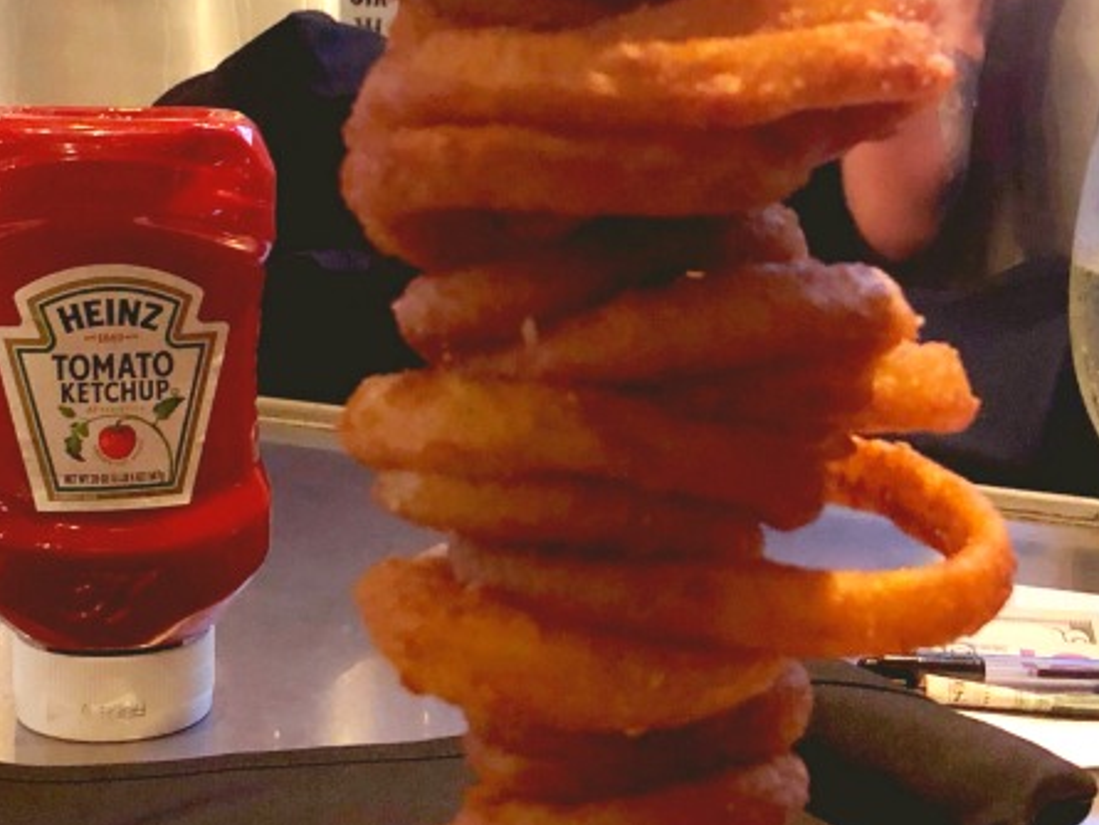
Q1. Depth of the heinz ketchup bottle from the viewer?
A: 1261 mm
B: 860 mm
A1. B

Q2. Compare the depth of the pen seen at (1082, 673) and the tower of onion rings; which is closer to the camera?
A: the tower of onion rings
B: the pen
A2. A

